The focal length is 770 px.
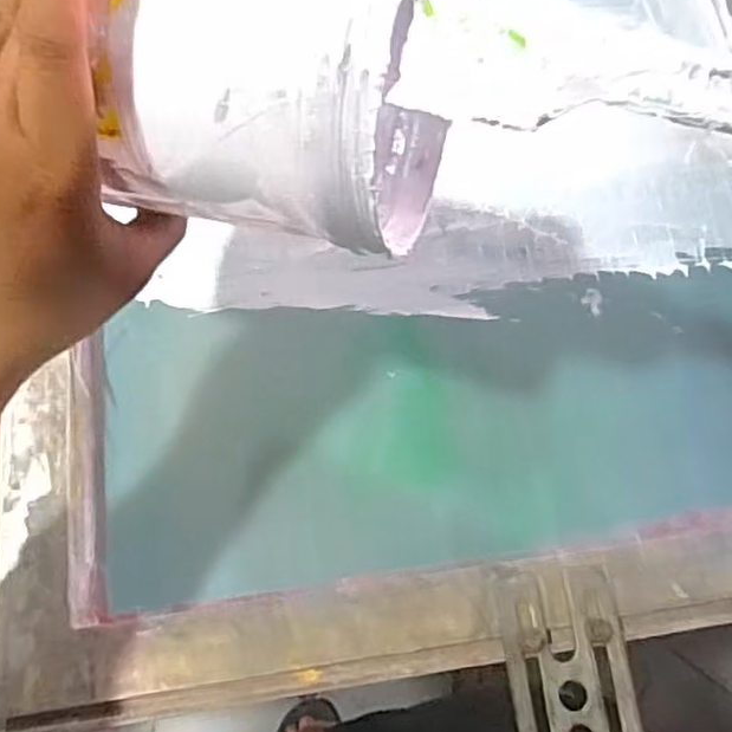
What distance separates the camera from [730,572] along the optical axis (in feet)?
1.159

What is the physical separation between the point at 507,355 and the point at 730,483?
0.131 m

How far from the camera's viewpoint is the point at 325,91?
0.662 ft

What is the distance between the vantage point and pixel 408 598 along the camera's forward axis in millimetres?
349

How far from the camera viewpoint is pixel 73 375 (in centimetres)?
38.1

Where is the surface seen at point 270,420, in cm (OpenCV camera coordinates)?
(-4.9, 2.7, 39.9)

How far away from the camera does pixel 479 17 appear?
204 mm

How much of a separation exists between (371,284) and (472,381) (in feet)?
0.246

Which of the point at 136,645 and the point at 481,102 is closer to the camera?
the point at 481,102

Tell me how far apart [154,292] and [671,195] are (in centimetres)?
29.7

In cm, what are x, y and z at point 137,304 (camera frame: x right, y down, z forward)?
(-12.1, -3.3, 41.1)

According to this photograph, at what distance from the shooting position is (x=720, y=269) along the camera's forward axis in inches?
16.68

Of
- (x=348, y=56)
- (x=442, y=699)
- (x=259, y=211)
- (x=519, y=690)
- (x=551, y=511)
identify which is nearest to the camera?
(x=348, y=56)

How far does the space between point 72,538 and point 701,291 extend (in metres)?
0.347

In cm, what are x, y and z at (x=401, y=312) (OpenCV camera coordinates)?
(1.9, -2.9, 41.1)

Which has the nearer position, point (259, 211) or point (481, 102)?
point (481, 102)

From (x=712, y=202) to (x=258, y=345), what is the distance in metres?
0.271

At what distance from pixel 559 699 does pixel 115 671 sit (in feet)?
0.619

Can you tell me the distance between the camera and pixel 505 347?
1.333 feet

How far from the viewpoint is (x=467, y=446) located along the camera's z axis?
0.396 metres

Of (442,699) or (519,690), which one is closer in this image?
(519,690)

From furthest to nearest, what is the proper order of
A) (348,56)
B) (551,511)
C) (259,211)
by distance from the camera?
(551,511), (259,211), (348,56)

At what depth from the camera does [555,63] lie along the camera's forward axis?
20.0cm
